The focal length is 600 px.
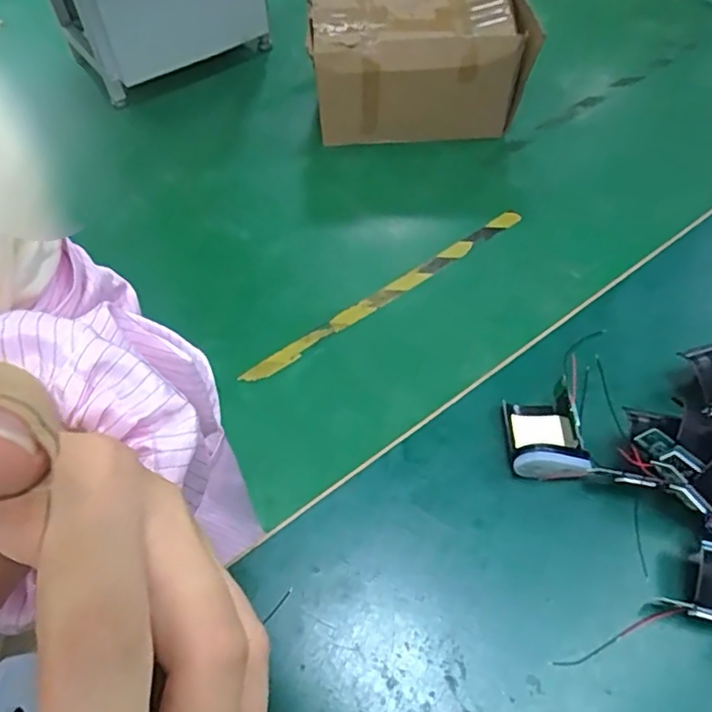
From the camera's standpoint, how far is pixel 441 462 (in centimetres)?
30.6

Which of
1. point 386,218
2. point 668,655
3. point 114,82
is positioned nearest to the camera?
point 668,655

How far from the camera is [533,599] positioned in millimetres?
268

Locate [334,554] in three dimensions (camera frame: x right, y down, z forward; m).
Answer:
(-0.010, 0.091, 0.280)

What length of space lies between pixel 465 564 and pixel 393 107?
4.789 ft

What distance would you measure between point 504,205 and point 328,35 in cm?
64.2

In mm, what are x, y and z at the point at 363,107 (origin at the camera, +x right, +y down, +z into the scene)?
(20, -644, 1531)

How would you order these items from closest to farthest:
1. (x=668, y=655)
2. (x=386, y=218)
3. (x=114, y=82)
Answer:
1. (x=668, y=655)
2. (x=386, y=218)
3. (x=114, y=82)

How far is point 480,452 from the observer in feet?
1.01

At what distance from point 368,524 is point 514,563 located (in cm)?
6.8

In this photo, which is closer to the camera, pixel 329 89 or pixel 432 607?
pixel 432 607

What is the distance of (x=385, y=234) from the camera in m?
1.46

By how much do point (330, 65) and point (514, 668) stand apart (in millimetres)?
1519

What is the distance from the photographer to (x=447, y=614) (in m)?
0.27

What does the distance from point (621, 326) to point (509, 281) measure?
3.291 ft

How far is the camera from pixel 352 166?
5.243 ft

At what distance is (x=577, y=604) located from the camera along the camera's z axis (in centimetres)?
26.7

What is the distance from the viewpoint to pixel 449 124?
61.41 inches

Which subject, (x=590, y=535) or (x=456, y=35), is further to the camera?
(x=456, y=35)

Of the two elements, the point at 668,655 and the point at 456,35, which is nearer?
the point at 668,655

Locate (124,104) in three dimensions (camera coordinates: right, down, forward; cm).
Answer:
(-70.8, -77.1, 178.7)

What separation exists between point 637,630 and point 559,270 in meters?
1.14

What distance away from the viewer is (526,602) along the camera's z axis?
0.878 feet
